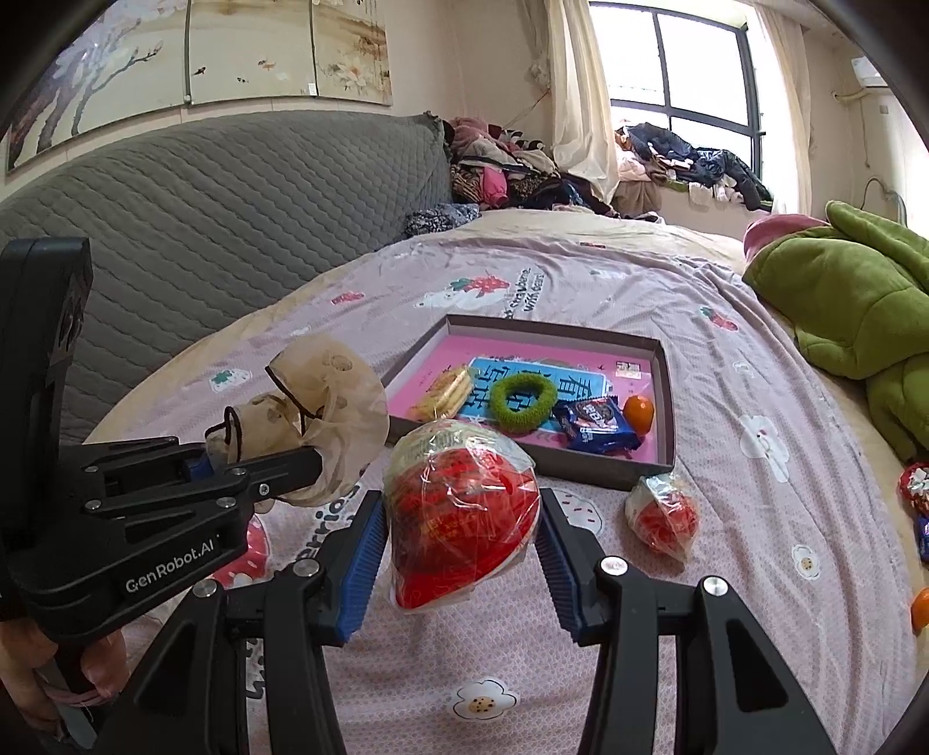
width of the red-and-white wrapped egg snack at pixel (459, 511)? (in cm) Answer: 4.7 cm
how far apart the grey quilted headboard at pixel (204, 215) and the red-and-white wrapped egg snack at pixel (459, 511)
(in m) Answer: 0.892 m
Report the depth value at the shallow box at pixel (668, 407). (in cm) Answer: 30.9 cm
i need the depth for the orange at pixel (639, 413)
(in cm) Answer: 29.3 cm
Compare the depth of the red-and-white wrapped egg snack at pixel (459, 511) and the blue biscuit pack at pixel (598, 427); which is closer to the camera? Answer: the red-and-white wrapped egg snack
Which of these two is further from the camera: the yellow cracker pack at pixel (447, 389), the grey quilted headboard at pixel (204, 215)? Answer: the grey quilted headboard
